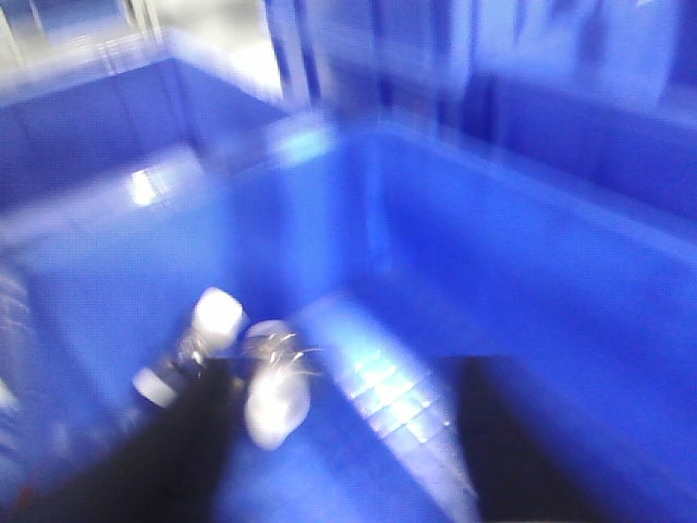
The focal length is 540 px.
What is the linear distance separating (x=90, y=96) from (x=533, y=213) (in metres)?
0.645

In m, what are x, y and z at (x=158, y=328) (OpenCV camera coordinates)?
(-0.140, 0.072, 0.428)

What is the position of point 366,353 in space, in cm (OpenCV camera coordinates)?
(2.7, 10.2, 47.3)

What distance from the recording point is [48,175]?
0.767 metres

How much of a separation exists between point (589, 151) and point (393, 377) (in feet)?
0.878

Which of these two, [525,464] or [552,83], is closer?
[525,464]

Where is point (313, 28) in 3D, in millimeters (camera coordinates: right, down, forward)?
(-31, -292, 754)

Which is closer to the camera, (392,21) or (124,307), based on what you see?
(124,307)

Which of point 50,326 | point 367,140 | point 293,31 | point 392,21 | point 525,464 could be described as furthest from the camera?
point 293,31

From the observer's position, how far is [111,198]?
2.555ft

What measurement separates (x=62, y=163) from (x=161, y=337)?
0.458 meters

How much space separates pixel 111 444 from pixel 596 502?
0.069 meters

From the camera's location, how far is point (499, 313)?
17.12 inches

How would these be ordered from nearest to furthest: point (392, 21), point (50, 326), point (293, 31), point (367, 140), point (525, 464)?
point (525, 464)
point (50, 326)
point (367, 140)
point (392, 21)
point (293, 31)

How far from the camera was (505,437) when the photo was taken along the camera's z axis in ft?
0.289

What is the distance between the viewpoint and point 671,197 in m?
0.440

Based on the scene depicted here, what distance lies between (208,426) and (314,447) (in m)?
0.338

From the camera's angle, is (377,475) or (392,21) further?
(392,21)

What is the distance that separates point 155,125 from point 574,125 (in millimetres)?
596

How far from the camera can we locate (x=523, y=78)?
0.523m

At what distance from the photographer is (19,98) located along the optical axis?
2.342ft

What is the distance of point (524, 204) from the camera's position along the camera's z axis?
367mm

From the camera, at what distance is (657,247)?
0.298 metres
